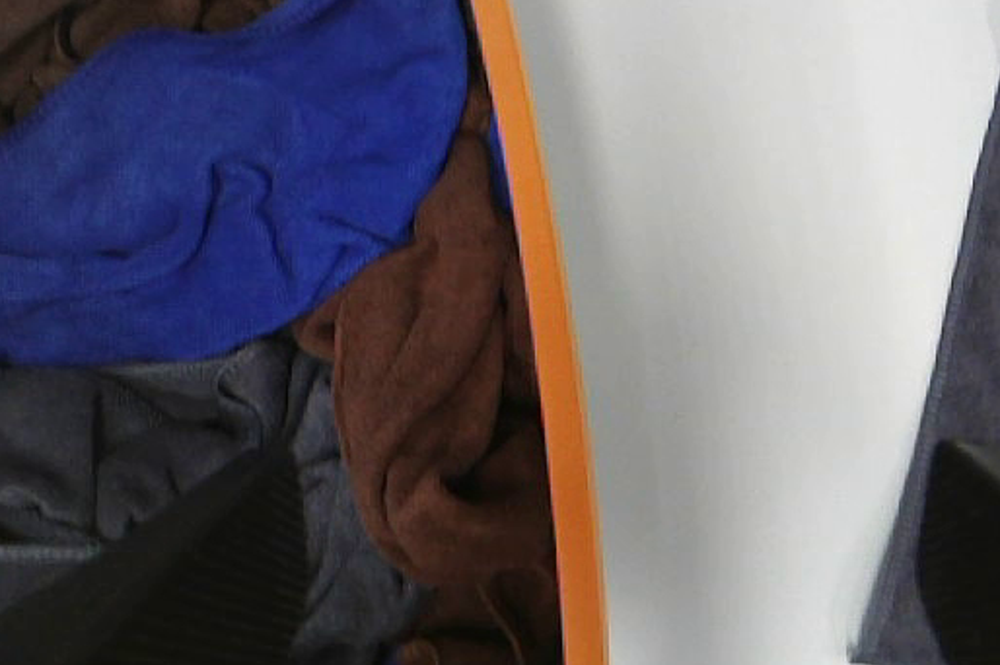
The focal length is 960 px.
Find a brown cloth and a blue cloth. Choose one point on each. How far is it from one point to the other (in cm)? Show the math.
Brown cloth: pixel (427, 341), depth ≈ 35.0 cm
Blue cloth: pixel (207, 181), depth ≈ 37.4 cm
Offset across the image ≈ 10.8 cm
Depth offset = 37.4 − 35.0 = 2.4 cm
Total distance = √(offset across the image² + depth offset²) = √(10.8² + 2.4²) = 11.1 cm
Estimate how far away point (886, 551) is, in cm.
41.6
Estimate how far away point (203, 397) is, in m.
0.376
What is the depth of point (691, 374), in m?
0.429
